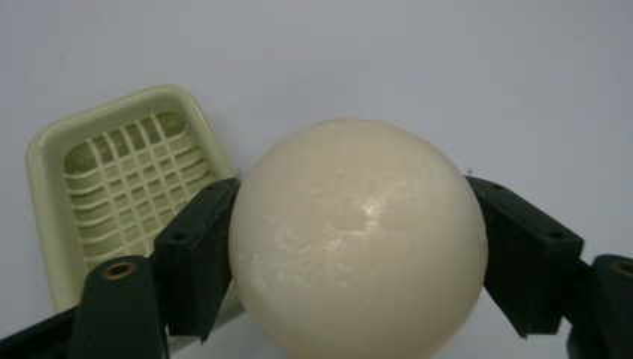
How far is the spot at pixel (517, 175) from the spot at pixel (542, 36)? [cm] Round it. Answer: 14 centimeters
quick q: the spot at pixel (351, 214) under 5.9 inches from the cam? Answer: yep
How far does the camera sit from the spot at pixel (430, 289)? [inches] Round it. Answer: 3 inches
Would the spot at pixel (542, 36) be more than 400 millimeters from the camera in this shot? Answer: nope
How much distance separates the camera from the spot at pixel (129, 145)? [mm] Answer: 180 millimeters
